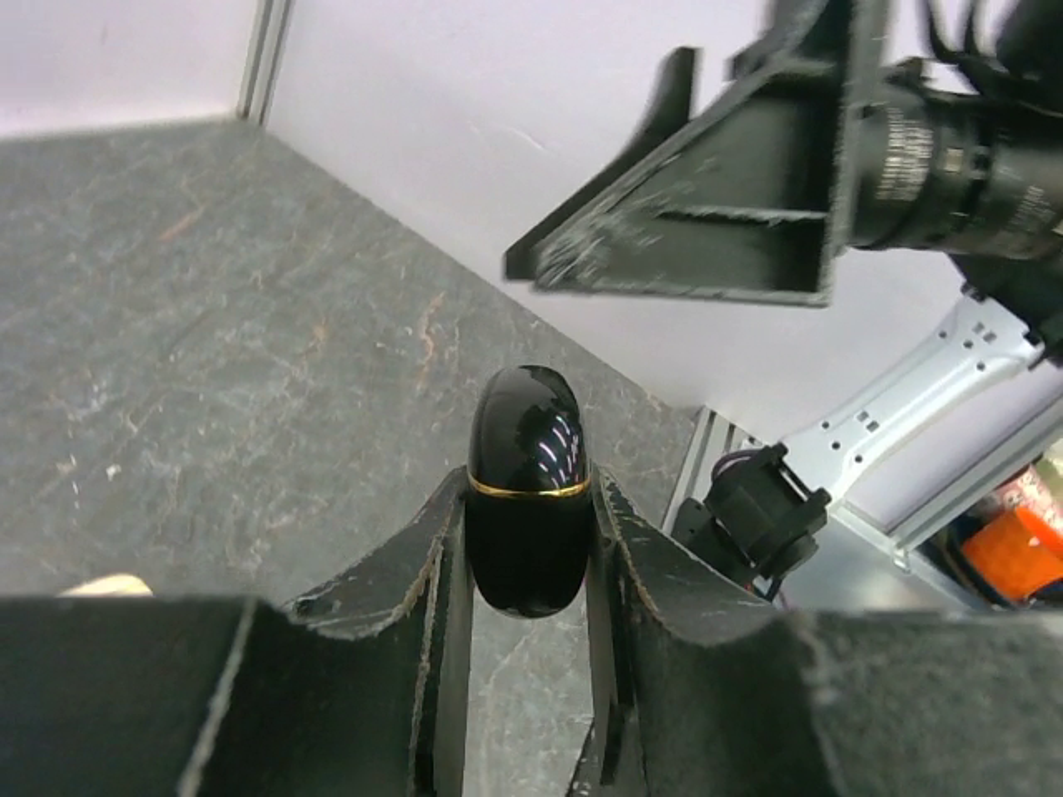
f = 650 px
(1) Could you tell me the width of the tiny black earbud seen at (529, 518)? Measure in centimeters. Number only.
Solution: 2.3
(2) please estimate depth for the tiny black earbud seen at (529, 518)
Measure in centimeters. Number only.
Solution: 11.8
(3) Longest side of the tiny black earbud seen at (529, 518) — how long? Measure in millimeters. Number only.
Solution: 50
